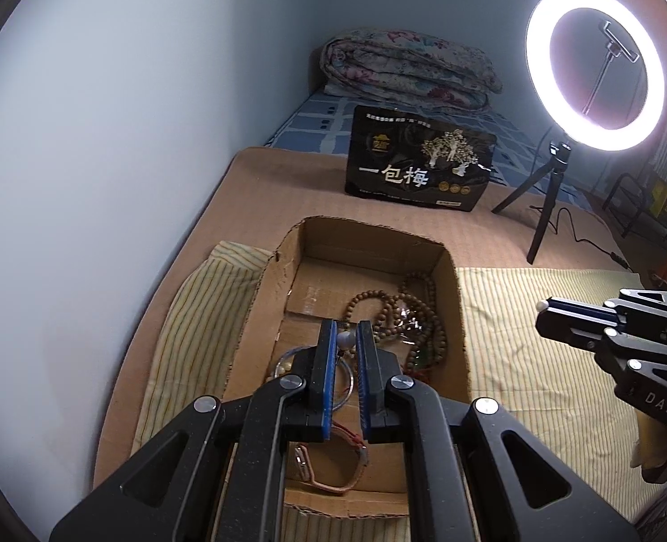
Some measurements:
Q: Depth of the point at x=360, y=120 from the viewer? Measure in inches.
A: The point at x=360, y=120 sits about 14.0 inches away.
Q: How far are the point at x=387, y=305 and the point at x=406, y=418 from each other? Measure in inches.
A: 8.2 inches
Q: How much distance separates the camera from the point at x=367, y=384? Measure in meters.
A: Looks like 0.082 meters.
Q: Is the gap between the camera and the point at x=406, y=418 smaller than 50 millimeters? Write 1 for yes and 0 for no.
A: 0
